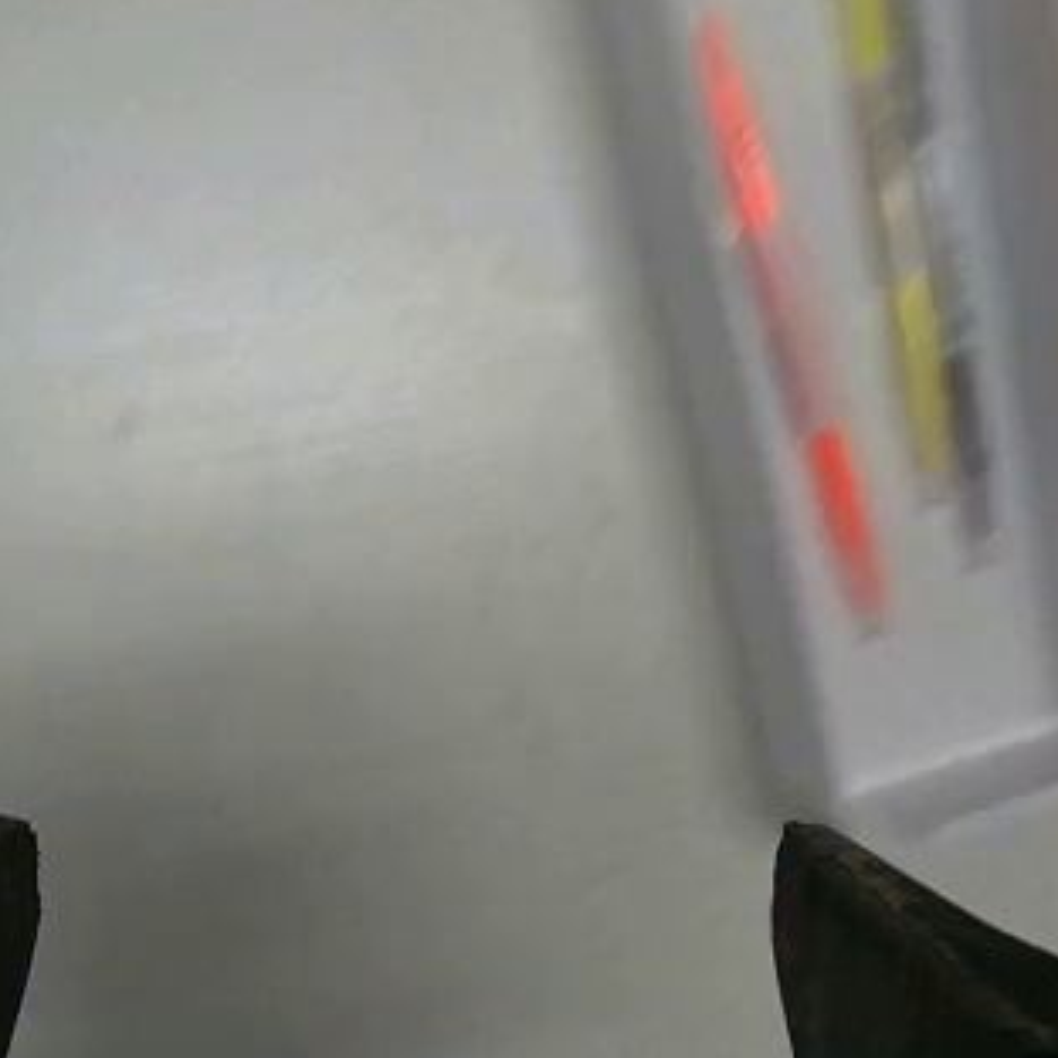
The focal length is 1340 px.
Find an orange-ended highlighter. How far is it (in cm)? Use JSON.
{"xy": [737, 137], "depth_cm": 29.0}
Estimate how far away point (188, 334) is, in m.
0.28
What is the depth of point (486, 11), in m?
0.28
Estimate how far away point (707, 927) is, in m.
0.32
